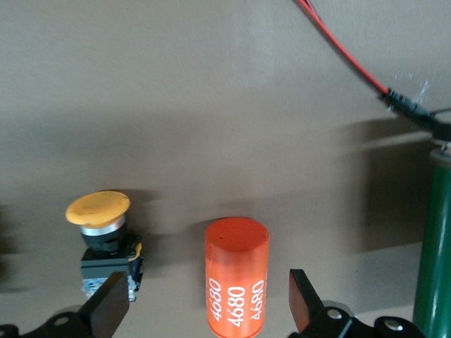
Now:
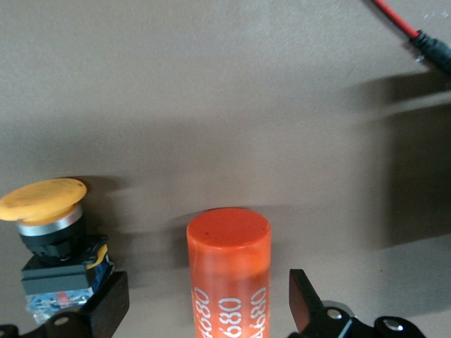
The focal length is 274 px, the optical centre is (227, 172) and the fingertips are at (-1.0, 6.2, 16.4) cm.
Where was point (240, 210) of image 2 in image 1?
[246, 219]
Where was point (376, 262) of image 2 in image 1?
[353, 264]
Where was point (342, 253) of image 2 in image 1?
[325, 256]
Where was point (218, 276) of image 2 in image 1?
[228, 270]
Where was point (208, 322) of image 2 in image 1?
[219, 304]
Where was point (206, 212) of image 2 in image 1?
[219, 220]
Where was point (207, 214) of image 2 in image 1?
[220, 222]
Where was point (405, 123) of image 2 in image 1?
[379, 156]
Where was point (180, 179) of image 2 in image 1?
[200, 194]
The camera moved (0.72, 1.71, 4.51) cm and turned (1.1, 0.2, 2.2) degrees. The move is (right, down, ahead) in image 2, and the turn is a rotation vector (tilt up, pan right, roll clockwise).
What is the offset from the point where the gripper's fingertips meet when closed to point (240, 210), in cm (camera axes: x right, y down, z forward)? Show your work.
Same point in image 1: (246, 219)
Lens distortion: small
Without the rotation = (246, 219) rotated by (-1.1, -0.2, -2.2) degrees = (247, 224)
Parallax in y = 224 - 210 = 14 px
Pixels from centre = 224 - 172 = 52 px
Depth = (focal length × move down - pixels from centre × move ahead) / parallax = (274 × 1.71 - 52 × 4.51) / 14 = (468.54 - 234.52) / 14 = 234.02 / 14 = 16.7 cm
Right of the camera = (x - centre x) × depth / focal length = (240 - 227) × 16.7 / 274 = 0.8 cm
Down from the camera = (y - centre y) × depth / focal length = (210 - 172) × 16.7 / 274 = 2.3 cm
Offset = (right, down, depth) - fingertips = (0.8, 2.3, 16.7) - (-1.0, 6.2, 16.4) = (1.8, -3.9, 0.3) cm
Between the fingers? no
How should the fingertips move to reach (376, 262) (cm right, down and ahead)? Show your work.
Same point in image 1: (353, 264)
Lens distortion: small
Without the rotation = (353, 264) rotated by (-1.1, -0.2, -2.2) degrees = (356, 265)
Parallax in x = 356 - 376 = -20 px
Pixels from centre = 356 - 227 = 129 px
Depth = (focal length × move right - pixels from centre × move ahead) / parallax = (274 × 0.72 - 129 × 4.51) / (-20) = (197.28 - 581.79) / (-20) = -384.51 / (-20) = 19.2 cm
Right of the camera ≈ 10.6 cm
Down from the camera ≈ 6.4 cm
Offset = (right, down, depth) - fingertips = (10.6, 6.4, 19.2) - (-1.0, 6.2, 16.4) = (11.6, 0.2, 2.8) cm
Between the fingers? no
